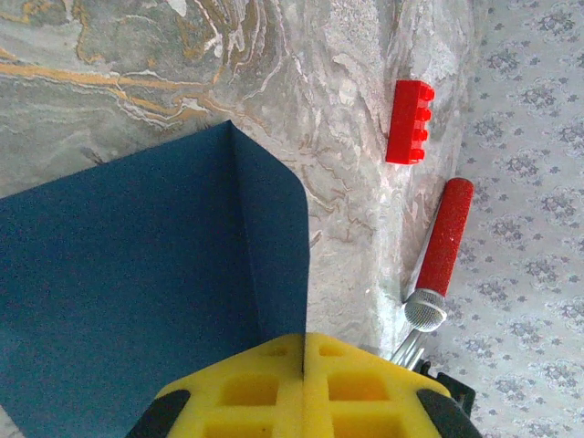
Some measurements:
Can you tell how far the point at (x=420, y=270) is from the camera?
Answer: 0.514 m
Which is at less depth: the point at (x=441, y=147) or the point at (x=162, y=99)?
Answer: The point at (x=162, y=99)
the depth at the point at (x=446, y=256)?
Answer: 0.480 m
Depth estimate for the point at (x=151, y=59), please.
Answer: 0.104 m
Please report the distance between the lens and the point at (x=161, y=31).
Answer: 0.104 m
